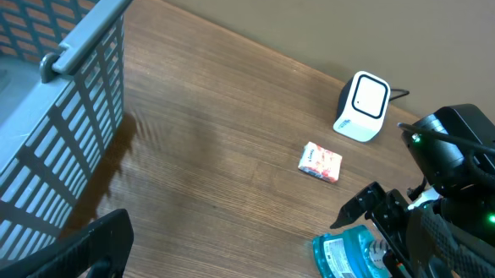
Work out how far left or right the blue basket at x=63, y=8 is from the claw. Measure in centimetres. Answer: 25.4 left
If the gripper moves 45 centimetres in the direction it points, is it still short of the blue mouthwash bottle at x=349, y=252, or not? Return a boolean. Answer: False
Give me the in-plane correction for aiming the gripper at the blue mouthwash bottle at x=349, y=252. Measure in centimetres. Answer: 10.3 right, 23.8 down
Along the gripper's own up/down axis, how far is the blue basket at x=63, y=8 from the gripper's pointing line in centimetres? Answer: 5.6 up
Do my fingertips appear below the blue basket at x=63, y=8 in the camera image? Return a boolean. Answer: True
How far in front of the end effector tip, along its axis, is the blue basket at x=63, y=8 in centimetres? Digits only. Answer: 28.8
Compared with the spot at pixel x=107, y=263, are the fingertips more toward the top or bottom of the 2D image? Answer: Top
